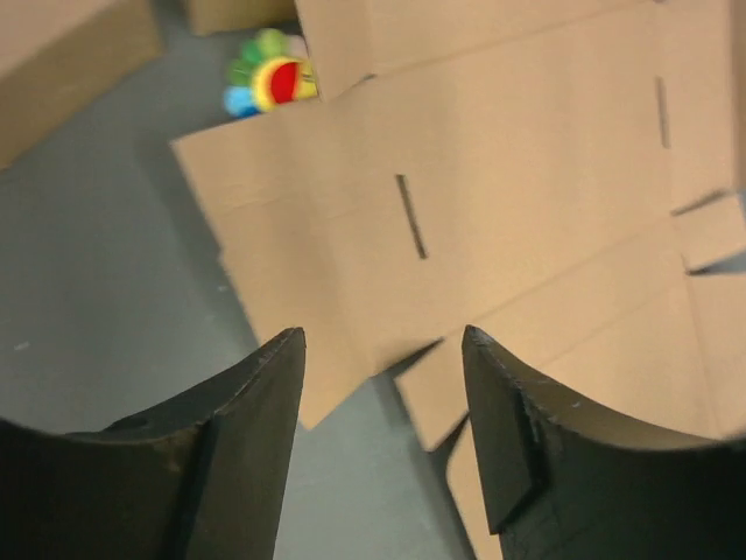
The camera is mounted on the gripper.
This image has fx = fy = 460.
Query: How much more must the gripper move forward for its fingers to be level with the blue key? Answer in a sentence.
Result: There isn't a blue key in this view.
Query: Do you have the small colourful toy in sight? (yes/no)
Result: Yes
